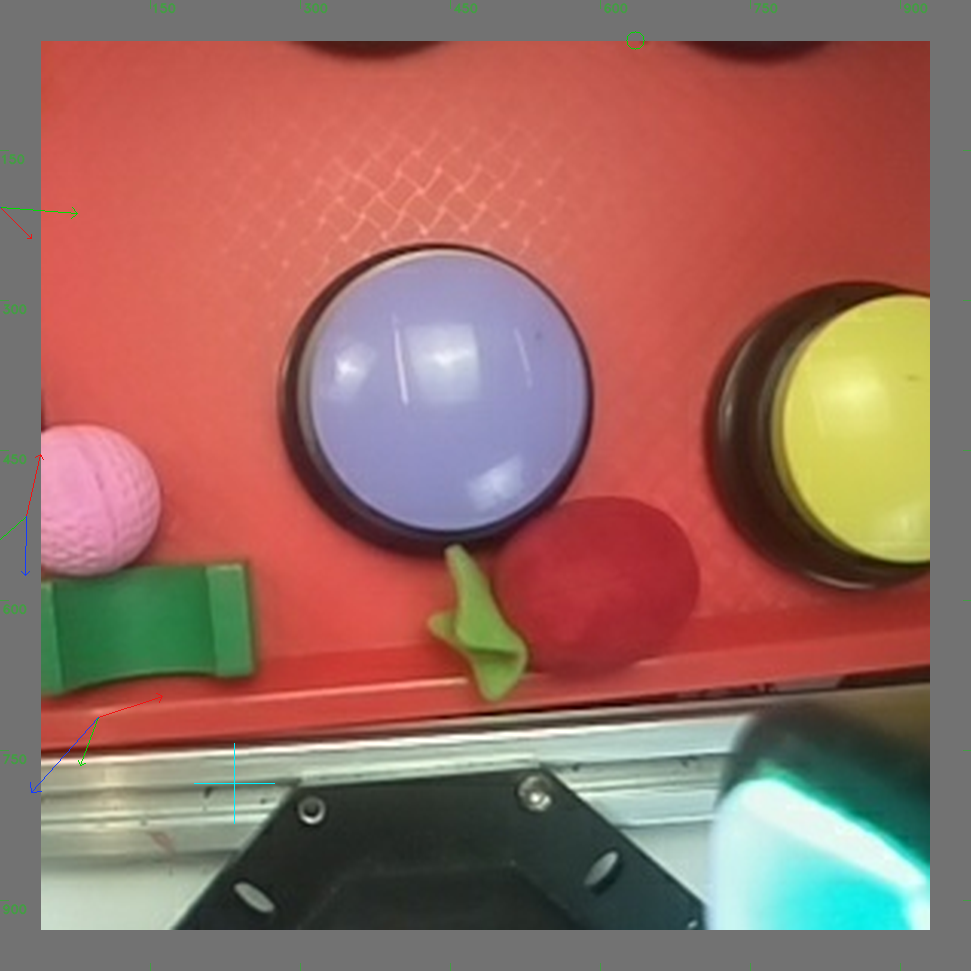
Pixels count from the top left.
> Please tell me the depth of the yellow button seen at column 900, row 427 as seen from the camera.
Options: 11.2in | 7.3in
11.2in
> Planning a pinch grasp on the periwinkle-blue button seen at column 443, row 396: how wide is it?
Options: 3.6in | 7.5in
3.6in
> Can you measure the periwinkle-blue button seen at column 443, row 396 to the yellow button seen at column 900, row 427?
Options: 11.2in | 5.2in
5.2in
